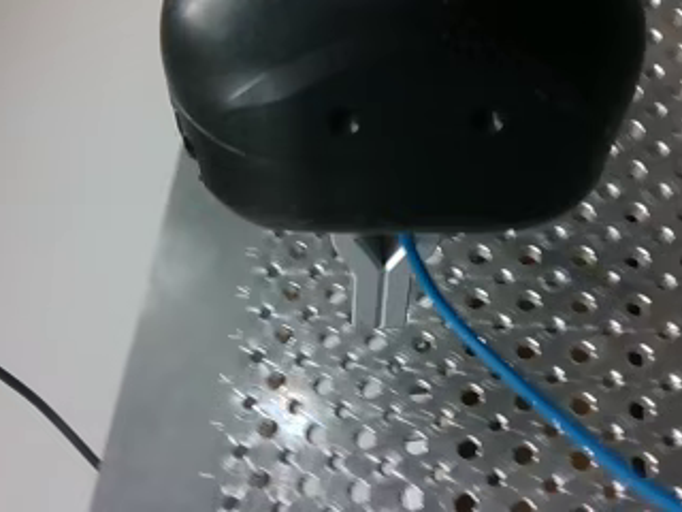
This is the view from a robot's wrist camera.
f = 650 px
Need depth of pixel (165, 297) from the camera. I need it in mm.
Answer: 296 mm from the camera.
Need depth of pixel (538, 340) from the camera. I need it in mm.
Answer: 252 mm from the camera.
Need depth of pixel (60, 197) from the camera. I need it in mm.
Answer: 338 mm from the camera.
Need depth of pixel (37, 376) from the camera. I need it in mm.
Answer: 297 mm from the camera.
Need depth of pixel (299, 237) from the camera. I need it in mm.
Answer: 293 mm from the camera.
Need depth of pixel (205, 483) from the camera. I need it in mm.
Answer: 258 mm from the camera.
